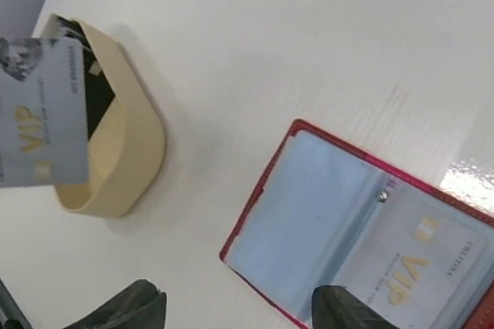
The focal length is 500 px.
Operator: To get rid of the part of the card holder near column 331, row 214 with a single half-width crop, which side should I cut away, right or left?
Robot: Right.
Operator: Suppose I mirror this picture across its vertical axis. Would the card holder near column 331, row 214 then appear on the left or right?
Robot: Left.
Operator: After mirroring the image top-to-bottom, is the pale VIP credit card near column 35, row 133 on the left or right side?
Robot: Left.
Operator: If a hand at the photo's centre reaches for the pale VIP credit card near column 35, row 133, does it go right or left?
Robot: Left.
